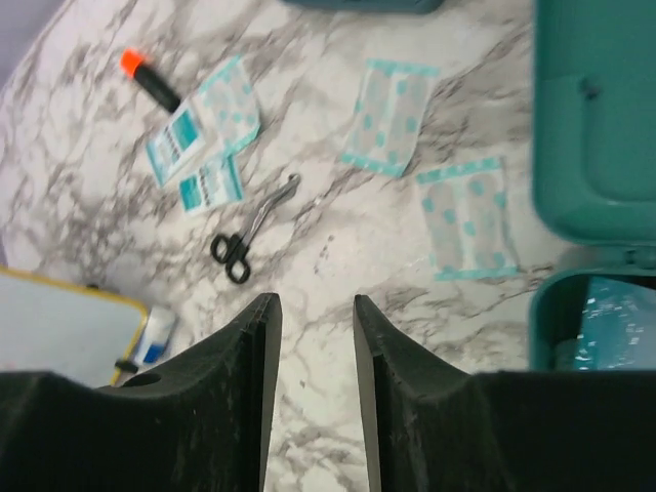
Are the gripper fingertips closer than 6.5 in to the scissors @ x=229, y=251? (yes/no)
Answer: No
